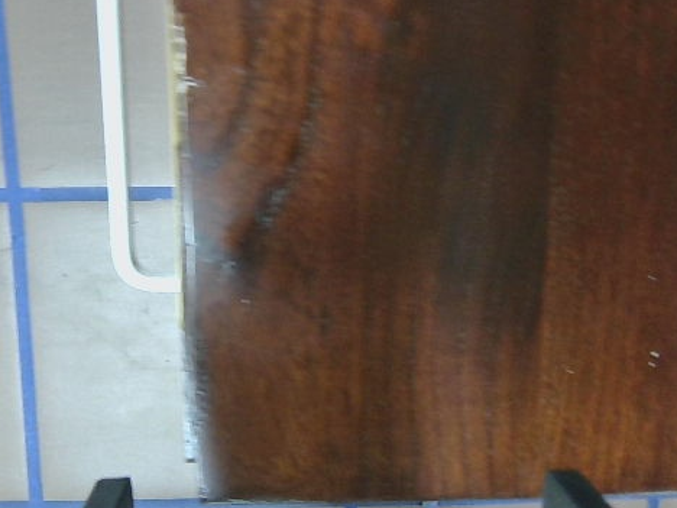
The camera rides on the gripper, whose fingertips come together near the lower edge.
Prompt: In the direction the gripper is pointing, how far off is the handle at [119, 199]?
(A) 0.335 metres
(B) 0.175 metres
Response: (B) 0.175 metres

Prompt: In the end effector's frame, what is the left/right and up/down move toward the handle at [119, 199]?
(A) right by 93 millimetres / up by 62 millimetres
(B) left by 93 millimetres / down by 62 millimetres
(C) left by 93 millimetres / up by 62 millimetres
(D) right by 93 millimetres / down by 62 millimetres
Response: (C) left by 93 millimetres / up by 62 millimetres

